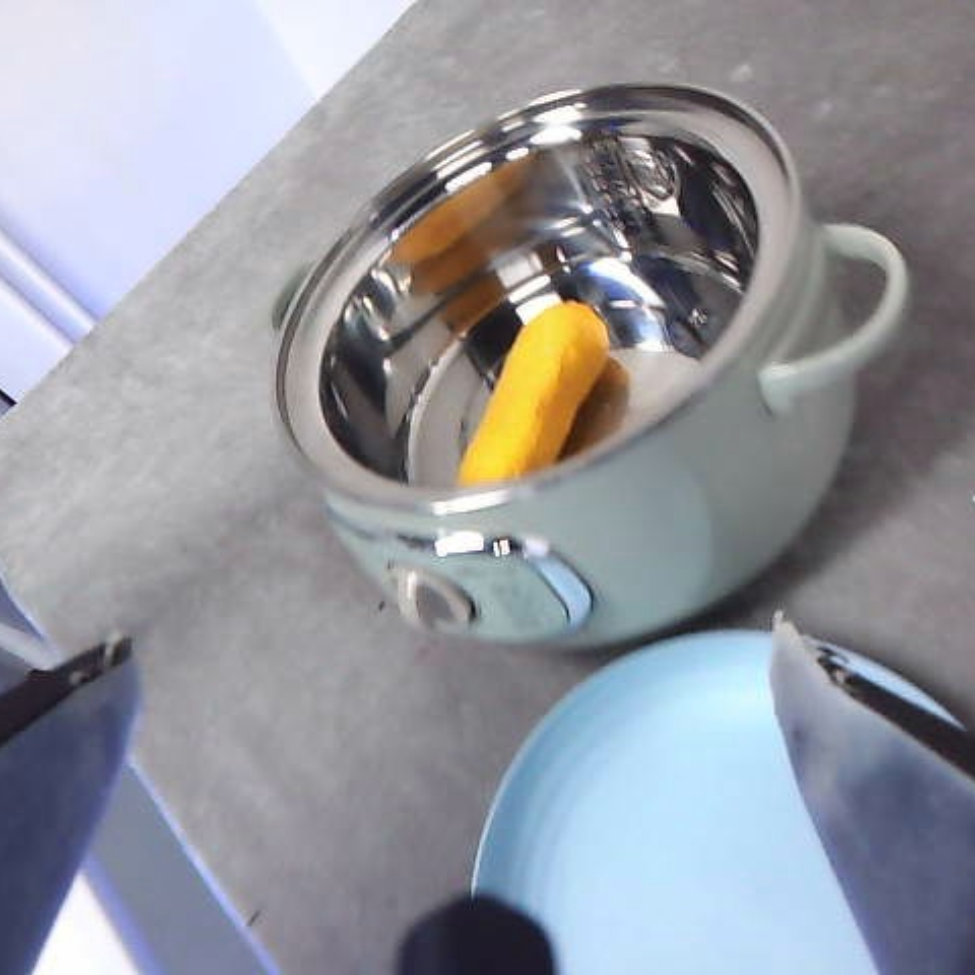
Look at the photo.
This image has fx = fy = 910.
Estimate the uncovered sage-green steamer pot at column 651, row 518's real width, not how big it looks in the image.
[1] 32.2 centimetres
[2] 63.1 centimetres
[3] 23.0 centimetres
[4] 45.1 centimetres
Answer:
[3] 23.0 centimetres
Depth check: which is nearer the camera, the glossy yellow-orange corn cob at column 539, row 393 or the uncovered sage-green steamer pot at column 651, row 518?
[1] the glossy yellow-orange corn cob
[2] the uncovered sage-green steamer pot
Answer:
[2] the uncovered sage-green steamer pot
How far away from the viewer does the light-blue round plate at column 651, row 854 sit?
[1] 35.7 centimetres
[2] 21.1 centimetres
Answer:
[1] 35.7 centimetres
